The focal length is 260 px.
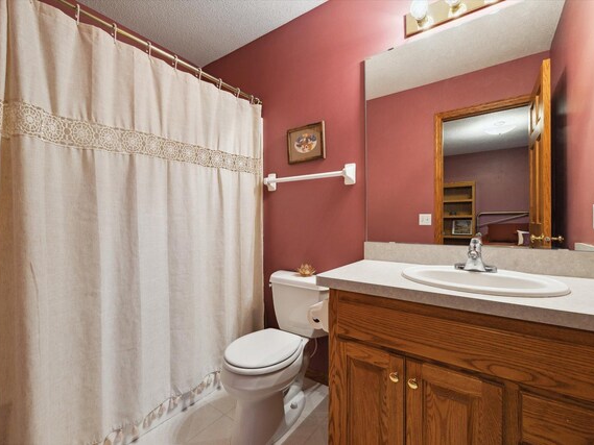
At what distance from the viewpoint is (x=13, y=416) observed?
3.25 ft

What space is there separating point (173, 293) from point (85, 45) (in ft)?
3.93

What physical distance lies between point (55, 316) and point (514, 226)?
1.91 meters

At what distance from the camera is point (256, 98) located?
1.94m

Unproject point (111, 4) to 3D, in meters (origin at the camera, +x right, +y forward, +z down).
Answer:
(-1.15, 1.67, -1.35)

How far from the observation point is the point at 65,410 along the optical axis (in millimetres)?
1086

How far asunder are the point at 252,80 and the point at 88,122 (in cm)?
123

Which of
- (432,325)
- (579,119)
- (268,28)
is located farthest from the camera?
(268,28)

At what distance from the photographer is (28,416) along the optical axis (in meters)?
0.97

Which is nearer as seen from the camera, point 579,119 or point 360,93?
point 579,119

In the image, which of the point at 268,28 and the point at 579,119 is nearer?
the point at 579,119

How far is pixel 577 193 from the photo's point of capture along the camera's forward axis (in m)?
0.98

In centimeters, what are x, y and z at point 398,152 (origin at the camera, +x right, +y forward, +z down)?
(54, 137, -37)

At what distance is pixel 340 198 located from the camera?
160 cm

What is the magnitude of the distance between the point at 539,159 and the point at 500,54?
0.50 meters

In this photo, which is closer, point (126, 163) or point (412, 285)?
point (412, 285)

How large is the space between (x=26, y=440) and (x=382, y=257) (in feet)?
5.23

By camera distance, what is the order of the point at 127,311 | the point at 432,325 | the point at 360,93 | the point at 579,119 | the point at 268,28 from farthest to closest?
the point at 268,28
the point at 360,93
the point at 127,311
the point at 579,119
the point at 432,325

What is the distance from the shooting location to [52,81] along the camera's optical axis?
1056 millimetres

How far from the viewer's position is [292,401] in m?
1.50

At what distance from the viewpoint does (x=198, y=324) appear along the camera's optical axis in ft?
5.00

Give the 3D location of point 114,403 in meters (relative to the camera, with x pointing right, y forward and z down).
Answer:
(-0.83, 1.22, 0.82)

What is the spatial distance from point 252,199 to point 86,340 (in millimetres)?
1128
